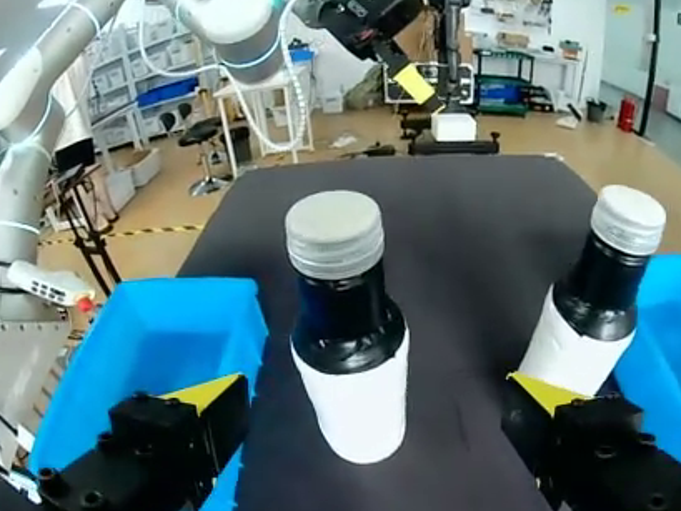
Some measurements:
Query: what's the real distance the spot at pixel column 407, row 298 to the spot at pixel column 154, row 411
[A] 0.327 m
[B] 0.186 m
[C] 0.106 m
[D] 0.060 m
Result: A
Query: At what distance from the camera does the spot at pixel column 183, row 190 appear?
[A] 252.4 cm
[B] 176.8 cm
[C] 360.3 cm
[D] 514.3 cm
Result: A
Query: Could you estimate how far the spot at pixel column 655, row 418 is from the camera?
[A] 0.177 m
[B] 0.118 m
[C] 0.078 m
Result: A
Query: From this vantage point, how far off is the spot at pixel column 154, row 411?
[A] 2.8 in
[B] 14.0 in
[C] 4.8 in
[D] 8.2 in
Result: A
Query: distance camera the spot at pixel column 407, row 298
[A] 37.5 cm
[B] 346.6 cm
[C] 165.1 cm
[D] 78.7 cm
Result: A
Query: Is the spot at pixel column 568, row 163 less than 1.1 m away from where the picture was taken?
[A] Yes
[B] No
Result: B
